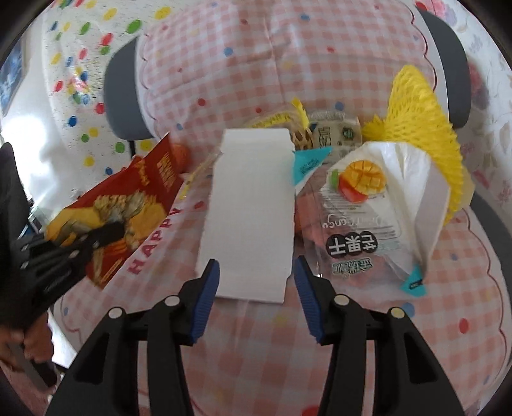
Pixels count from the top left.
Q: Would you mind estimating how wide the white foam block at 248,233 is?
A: Maybe 7 cm.
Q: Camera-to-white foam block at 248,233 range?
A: That's 16 cm.
